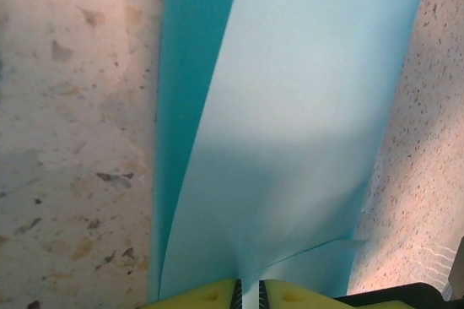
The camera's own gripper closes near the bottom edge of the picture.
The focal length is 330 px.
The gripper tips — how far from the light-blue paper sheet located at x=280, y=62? 63 mm
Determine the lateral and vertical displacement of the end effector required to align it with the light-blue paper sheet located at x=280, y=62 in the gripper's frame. 7 mm right, then 61 mm up
